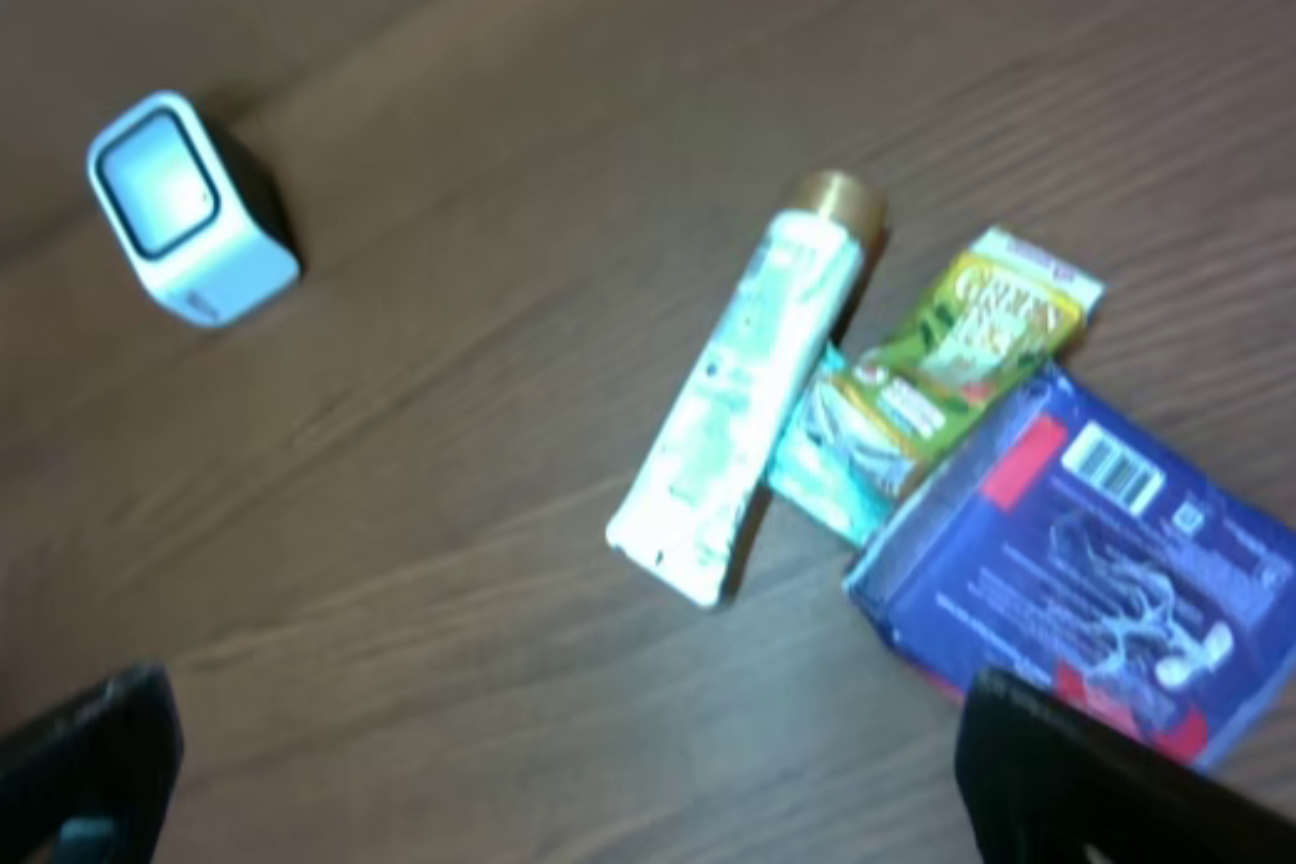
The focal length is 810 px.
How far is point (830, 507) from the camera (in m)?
0.37
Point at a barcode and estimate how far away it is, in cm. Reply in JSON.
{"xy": [1103, 463], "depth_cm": 29.5}
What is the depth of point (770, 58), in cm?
46.1
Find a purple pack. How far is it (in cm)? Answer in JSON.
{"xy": [1071, 567], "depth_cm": 29.0}
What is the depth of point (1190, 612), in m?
0.28
